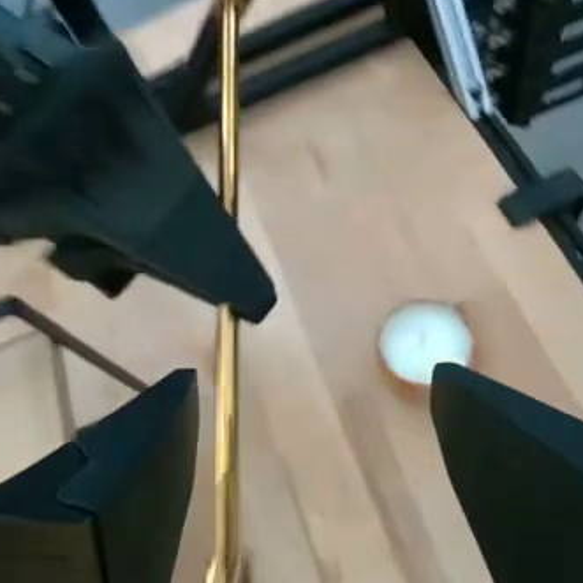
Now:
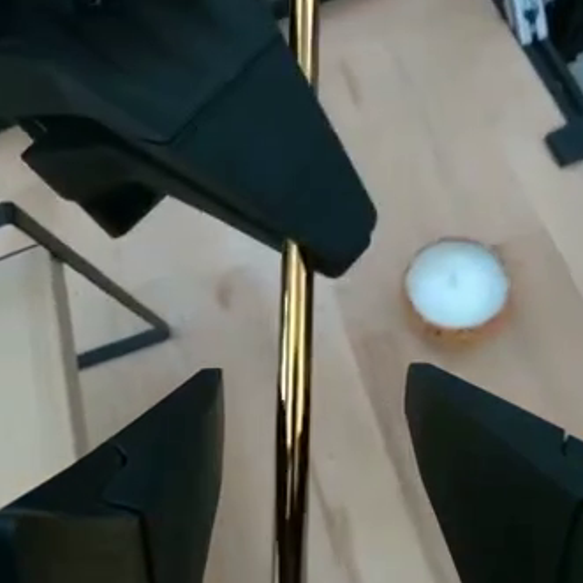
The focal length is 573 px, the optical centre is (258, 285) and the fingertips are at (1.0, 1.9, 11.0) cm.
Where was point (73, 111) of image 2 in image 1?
[73, 232]
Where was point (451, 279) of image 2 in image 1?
[420, 337]
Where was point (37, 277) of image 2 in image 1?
[39, 364]
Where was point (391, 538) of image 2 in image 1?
out of view
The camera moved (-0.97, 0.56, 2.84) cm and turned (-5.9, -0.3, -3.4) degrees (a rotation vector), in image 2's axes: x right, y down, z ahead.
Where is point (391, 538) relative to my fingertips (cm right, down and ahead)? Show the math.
Match in image 1: out of view, so can't triangulate
Depth ~ 31.8 cm
Right of the camera = (x - centre x) * depth / focal length = (391 - 258) * 31.8 / 573 = 7.4 cm
Down from the camera = (y - centre y) * depth / focal length = (538 - 285) * 31.8 / 573 = 14.0 cm
Offset = (right, down, depth) - fingertips = (7.4, 14.0, 31.8) - (1.0, 1.9, 11.0) = (6.4, 12.1, 20.8) cm
Between the fingers? no
